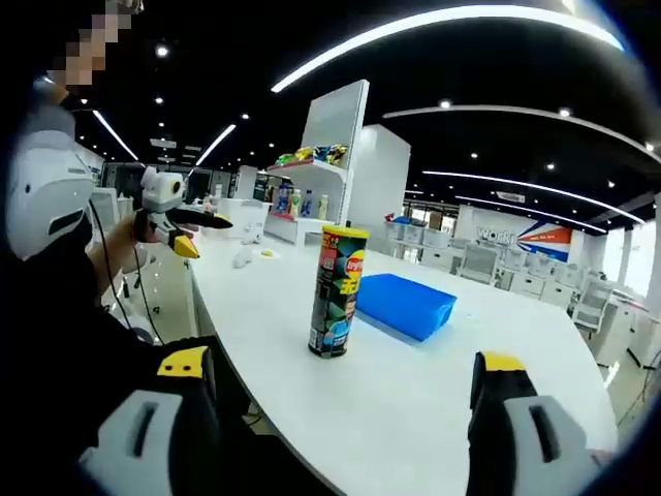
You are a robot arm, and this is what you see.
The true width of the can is 6.1 cm.
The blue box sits 42.4 cm from the camera.
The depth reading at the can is 28.5 cm.
